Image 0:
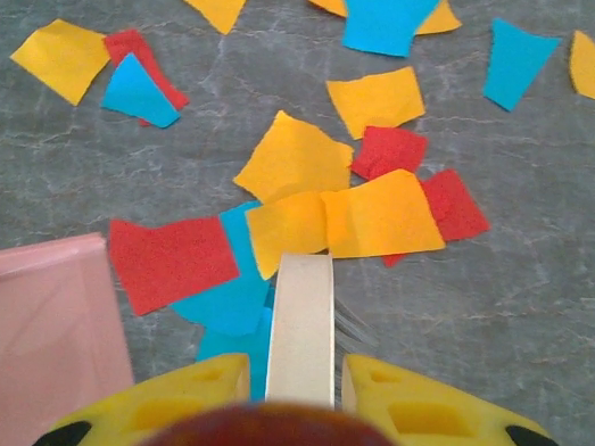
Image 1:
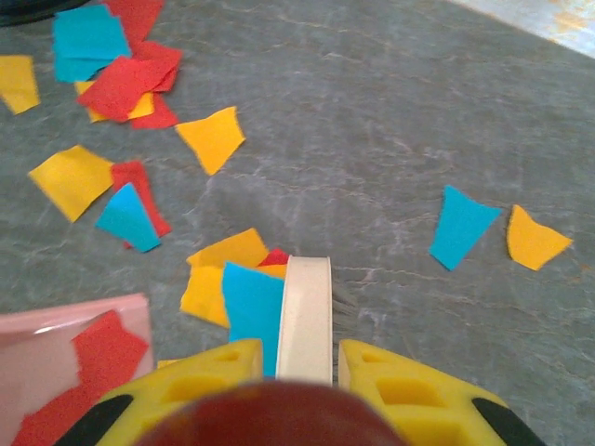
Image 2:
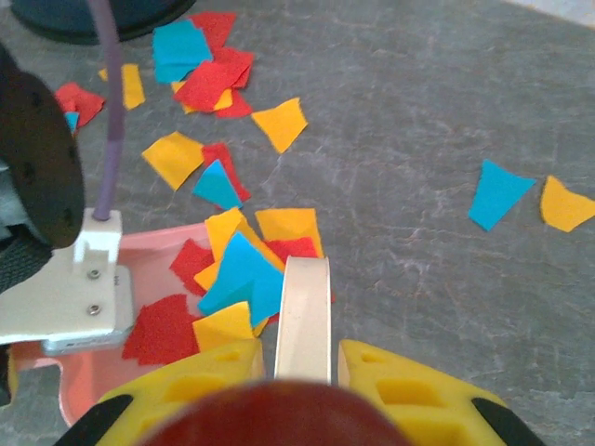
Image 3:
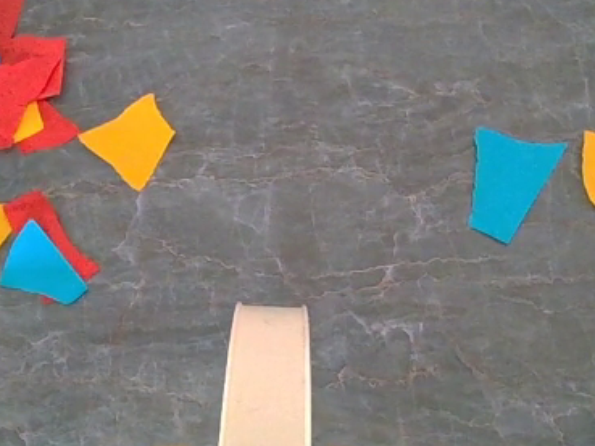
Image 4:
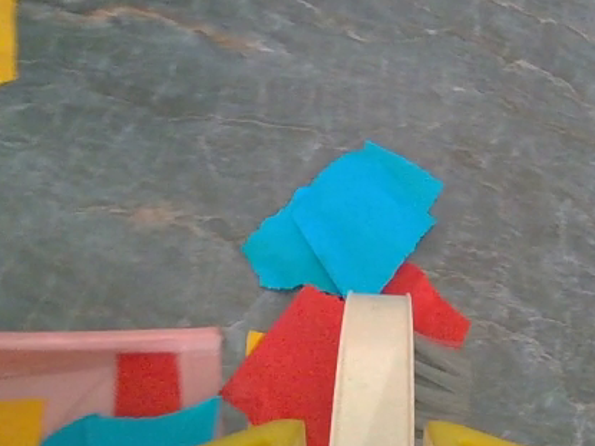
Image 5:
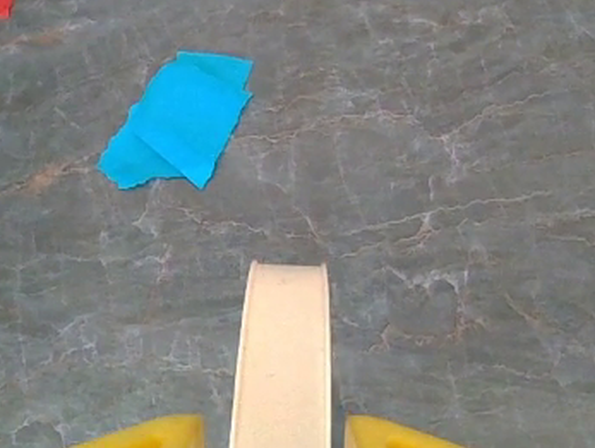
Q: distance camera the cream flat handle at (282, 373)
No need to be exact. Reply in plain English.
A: The distance between the lens and the cream flat handle at (282, 373) is 17 cm.
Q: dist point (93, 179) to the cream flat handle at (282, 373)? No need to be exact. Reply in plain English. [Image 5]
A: A string stretched from point (93, 179) to the cream flat handle at (282, 373) would measure 21 cm.
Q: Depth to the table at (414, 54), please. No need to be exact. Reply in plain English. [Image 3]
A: As far as I can tell, the table at (414, 54) is 39 cm from the camera.
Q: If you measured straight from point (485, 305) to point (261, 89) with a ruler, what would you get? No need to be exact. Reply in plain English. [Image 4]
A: From point (485, 305) to point (261, 89) it is 15 cm.
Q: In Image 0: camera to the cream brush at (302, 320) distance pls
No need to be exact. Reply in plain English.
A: The camera is separated from the cream brush at (302, 320) by 16 cm.
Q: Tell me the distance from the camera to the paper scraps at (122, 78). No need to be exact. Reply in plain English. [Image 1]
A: From the lens, the paper scraps at (122, 78) are about 30 cm away.
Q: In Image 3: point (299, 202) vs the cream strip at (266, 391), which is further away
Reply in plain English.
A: As for point (299, 202) and the cream strip at (266, 391), the farther away is point (299, 202).
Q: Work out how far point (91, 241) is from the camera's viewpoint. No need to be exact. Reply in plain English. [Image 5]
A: Seen from the camera, point (91, 241) lies at a depth of 33 cm.
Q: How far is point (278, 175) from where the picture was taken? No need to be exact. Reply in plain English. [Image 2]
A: Measured from the camera, point (278, 175) is 33 cm away.
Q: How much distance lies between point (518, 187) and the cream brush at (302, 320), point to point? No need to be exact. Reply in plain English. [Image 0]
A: Measured point to point, point (518, 187) and the cream brush at (302, 320) are 18 cm apart.
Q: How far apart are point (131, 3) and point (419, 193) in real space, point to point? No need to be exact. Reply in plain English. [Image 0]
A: From point (131, 3) to point (419, 193) it is 22 cm.
